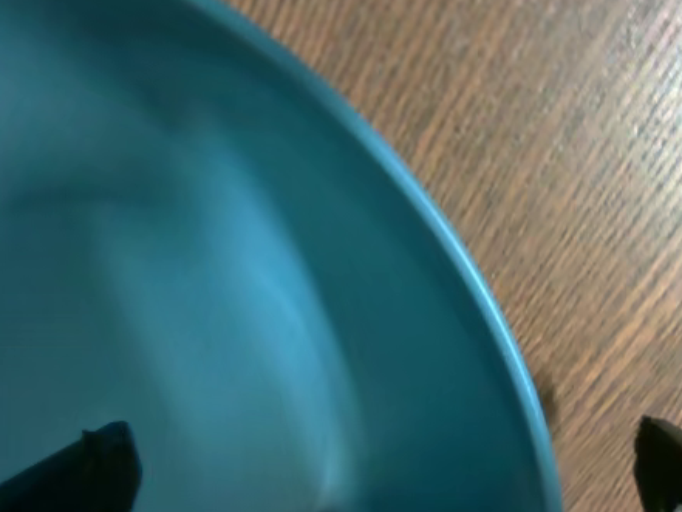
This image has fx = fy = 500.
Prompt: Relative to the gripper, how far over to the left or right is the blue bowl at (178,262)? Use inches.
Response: Something like 1.9in left.

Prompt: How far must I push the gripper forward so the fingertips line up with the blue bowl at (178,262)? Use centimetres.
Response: Roughly 3.8cm ahead of the tips.

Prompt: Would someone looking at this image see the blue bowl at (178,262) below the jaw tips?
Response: No.

